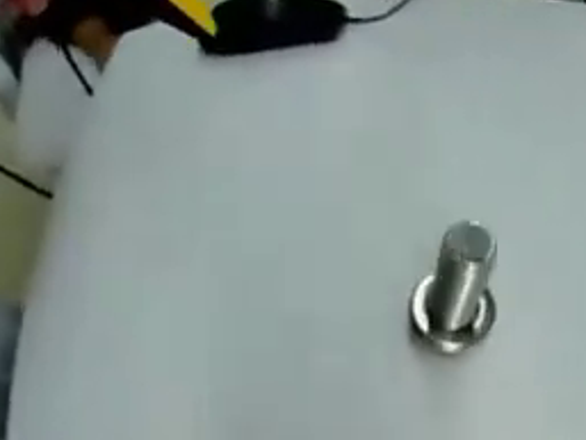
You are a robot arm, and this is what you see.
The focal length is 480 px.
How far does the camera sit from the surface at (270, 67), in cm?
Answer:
34.3 centimetres
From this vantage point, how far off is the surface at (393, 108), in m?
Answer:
0.298 metres
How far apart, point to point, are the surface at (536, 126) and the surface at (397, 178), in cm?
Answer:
10.3 centimetres
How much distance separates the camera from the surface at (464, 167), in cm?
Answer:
26.1 centimetres
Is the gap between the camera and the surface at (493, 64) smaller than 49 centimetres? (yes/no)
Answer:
Yes
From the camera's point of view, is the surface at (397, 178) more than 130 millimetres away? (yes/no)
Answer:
Yes
